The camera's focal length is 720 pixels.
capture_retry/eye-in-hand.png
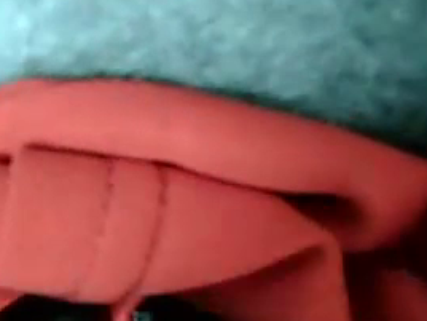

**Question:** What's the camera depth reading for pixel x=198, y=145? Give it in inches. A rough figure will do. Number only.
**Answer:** 4

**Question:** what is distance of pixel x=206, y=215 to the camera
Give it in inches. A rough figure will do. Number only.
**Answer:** 4

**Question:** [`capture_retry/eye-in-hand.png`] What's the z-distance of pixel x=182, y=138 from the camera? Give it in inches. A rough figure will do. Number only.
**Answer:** 4

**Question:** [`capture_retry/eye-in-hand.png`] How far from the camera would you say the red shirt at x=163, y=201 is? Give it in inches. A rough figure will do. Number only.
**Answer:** 4

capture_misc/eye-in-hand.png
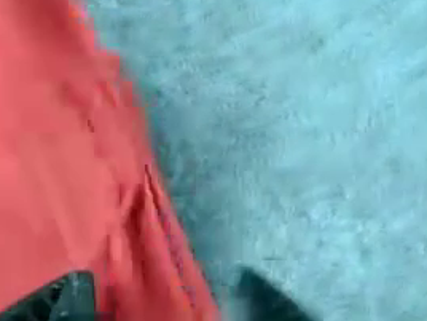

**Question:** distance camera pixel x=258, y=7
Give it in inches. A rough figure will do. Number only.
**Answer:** 9

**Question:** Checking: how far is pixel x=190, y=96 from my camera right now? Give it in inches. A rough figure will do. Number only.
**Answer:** 8

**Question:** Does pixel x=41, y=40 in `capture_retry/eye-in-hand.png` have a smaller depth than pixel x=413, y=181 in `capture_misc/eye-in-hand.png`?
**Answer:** yes

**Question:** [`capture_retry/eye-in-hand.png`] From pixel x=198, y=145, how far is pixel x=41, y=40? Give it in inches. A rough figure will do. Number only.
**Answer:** 1

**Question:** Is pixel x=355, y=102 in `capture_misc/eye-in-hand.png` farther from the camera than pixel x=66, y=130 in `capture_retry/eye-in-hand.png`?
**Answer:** yes

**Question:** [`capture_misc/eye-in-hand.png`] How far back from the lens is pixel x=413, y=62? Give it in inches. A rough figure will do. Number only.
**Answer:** 9

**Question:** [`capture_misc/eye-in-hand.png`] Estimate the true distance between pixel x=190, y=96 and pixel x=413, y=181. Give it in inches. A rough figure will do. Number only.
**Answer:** 3

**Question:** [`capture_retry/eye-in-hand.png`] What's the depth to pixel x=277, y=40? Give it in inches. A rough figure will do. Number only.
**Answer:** 4

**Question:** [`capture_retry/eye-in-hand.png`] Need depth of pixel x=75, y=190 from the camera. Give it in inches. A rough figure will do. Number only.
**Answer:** 4

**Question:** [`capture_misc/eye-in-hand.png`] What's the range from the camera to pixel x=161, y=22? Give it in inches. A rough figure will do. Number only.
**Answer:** 8

